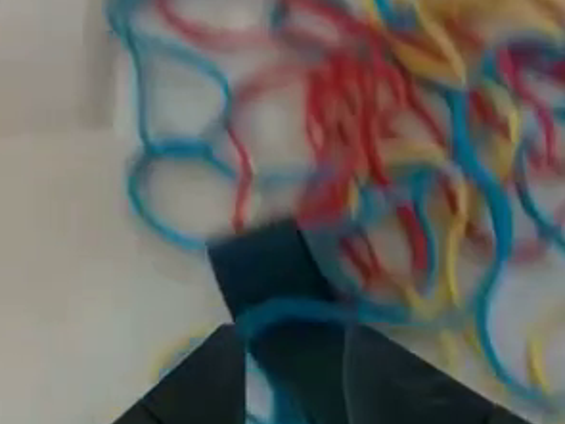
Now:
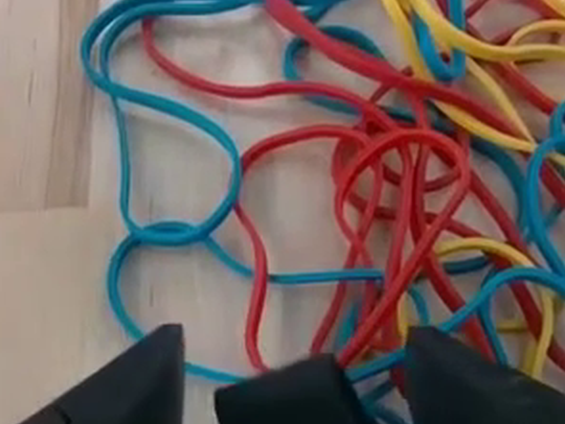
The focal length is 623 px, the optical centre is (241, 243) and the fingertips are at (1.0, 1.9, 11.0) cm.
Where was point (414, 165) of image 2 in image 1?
[368, 94]
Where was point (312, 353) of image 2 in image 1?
[280, 218]
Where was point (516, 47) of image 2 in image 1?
[458, 0]
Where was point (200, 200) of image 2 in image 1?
[200, 122]
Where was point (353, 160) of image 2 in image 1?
[321, 92]
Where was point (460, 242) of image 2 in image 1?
[400, 149]
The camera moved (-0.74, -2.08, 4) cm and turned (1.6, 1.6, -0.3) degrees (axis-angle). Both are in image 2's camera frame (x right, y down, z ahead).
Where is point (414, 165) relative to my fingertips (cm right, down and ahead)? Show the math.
In image 1: (368, 94)
Lens distortion: small
With the camera's turn undone = (368, 94) rotated by (-1.6, -1.6, 0.3) degrees = (350, 114)
Shift in x = 350 - 414 = -64 px
Pixels from centre = 350 - 241 = 109 px
Depth = (focal length * move right - pixels from centre * move ahead) / shift = (623 * (-0.74) - 109 * 4) / (-64) = (-461.02 - 436) / (-64) = -897.02 / (-64) = 14.0 cm
Right of the camera = (x - centre x) * depth / focal length = (414 - 241) * 14.0 / 623 = 3.9 cm
Down from the camera = (y - centre y) * depth / focal length = (165 - 243) * 14.0 / 623 = -1.8 cm
Offset = (right, down, depth) - fingertips = (3.9, -1.8, 14.0) - (1.0, 1.9, 11.0) = (2.9, -3.7, 3.0) cm
Between the fingers? no
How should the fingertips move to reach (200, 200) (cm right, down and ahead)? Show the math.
In image 1: (200, 122)
Lens distortion: small
With the camera's turn undone = (200, 122) rotated by (-1.6, -1.6, 0.3) degrees = (183, 139)
Shift in y = 139 - 200 = -61 px
Pixels from centre = 139 - 243 = -104 px
Depth = (focal length * move down - pixels from centre * move ahead) / shift = (623 * (-2.08) - (-104) * 4) / (-61) = (-1295.84 - (-416)) / (-61) = -879.84 / (-61) = 14.4 cm
Right of the camera = (x - centre x) * depth / focal length = (200 - 241) * 14.4 / 623 = -0.9 cm
Down from the camera = (y - centre y) * depth / focal length = (200 - 243) * 14.4 / 623 = -1.0 cm
Offset = (right, down, depth) - fingertips = (-0.9, -1.0, 14.4) - (1.0, 1.9, 11.0) = (-1.9, -2.9, 3.4) cm
Between the fingers? no
